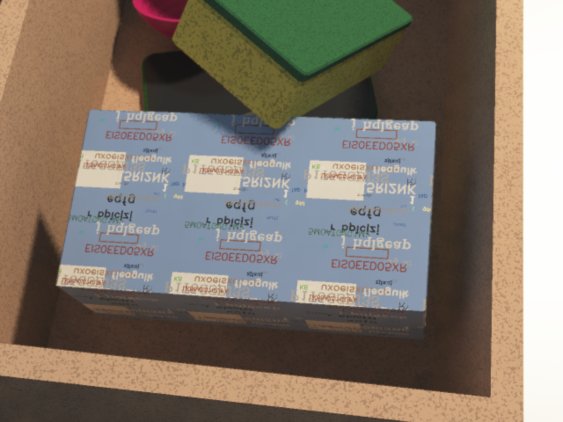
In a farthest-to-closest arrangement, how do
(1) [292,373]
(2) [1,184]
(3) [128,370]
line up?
(1) [292,373] → (2) [1,184] → (3) [128,370]

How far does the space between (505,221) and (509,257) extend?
17 millimetres

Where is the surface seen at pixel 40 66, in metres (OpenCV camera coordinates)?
(-0.128, -0.077, 0.490)

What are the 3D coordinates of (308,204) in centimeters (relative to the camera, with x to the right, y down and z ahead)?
(1.3, -0.3, 44.2)

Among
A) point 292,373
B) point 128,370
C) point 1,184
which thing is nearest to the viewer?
point 128,370

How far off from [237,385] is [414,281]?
0.321 ft

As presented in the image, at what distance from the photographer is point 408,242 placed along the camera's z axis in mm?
429

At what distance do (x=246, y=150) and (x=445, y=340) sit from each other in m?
0.16

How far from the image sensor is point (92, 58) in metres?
0.59

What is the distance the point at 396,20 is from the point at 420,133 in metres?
0.09

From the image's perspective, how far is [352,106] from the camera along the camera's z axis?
2.041ft

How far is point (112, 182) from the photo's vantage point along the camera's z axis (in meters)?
0.46

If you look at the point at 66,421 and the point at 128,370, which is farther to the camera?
the point at 66,421

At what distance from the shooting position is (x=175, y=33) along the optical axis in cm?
46.6

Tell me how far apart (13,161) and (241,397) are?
7.01 inches

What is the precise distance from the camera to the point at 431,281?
57.8cm

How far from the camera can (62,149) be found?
54.6 centimetres

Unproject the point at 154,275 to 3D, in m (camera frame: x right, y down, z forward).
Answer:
(-0.061, 0.031, 0.441)

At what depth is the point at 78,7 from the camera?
55.0 cm

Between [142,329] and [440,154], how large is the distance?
0.23 meters

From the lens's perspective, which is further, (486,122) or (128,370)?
(486,122)

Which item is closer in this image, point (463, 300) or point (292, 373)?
point (463, 300)

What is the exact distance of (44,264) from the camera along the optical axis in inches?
21.05
